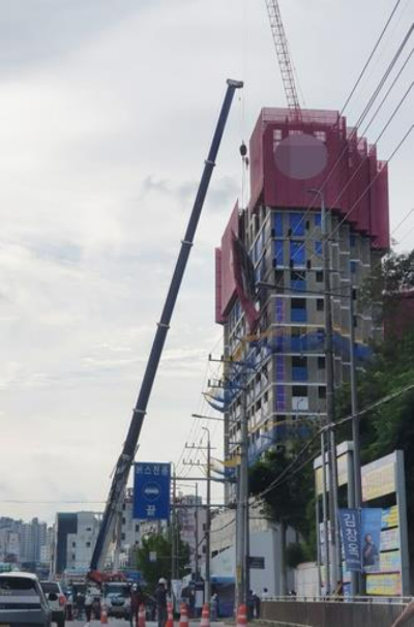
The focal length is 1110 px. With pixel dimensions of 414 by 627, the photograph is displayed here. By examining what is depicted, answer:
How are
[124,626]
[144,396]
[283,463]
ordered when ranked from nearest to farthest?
[124,626] → [144,396] → [283,463]

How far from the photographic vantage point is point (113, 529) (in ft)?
159

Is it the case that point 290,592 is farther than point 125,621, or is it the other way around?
point 290,592

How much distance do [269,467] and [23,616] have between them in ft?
161

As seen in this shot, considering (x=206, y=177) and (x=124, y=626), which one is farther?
(x=206, y=177)

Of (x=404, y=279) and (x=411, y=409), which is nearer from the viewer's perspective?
(x=411, y=409)

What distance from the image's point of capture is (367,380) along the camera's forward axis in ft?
218

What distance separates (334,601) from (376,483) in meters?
7.37

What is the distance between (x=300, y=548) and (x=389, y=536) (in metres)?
44.9

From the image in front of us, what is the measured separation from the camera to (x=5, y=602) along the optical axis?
2345 centimetres

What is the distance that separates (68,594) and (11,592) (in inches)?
1680

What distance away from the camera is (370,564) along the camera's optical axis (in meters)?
34.4

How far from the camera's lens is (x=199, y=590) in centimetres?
7712

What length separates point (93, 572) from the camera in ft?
162

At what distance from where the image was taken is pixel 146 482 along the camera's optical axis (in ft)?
153

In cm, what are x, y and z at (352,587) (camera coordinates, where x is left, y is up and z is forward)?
(-434, -818, 3316)

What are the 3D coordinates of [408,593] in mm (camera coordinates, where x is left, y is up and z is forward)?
(-5816, -8089, 32062)

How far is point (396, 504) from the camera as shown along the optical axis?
1292 inches

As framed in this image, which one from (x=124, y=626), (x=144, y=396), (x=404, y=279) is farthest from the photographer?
(x=404, y=279)

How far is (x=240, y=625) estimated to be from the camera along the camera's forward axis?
66.3 feet

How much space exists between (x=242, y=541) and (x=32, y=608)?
27.0 metres

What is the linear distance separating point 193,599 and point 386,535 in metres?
46.4

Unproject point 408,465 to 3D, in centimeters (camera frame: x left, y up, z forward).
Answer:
(-922, -695, 5084)
